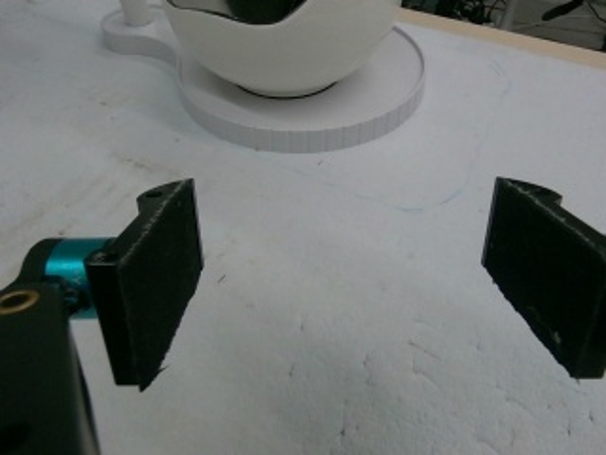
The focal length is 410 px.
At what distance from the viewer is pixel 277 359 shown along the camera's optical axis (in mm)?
157

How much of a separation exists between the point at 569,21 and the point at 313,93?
2.054m

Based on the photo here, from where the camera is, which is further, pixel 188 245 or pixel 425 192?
pixel 425 192

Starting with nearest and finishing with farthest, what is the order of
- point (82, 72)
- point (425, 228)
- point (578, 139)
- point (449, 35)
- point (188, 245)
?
point (188, 245) < point (425, 228) < point (578, 139) < point (82, 72) < point (449, 35)

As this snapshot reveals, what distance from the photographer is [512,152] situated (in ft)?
0.758

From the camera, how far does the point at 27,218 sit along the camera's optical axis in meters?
0.207

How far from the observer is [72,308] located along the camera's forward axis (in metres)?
0.077

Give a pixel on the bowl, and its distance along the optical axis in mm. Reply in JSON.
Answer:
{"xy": [283, 48], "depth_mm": 197}

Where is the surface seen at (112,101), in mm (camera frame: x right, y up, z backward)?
(-126, 84, -274)

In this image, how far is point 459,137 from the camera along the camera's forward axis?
0.241 meters

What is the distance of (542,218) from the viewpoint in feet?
0.297

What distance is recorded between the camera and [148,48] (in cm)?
30.9

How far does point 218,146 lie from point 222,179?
28 mm

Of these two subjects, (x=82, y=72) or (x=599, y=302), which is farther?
(x=82, y=72)

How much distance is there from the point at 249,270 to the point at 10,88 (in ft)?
0.782

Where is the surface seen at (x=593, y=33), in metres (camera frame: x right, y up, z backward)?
(1.211, 0.809, -1.678)

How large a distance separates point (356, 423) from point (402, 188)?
119 millimetres

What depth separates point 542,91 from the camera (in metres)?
0.270
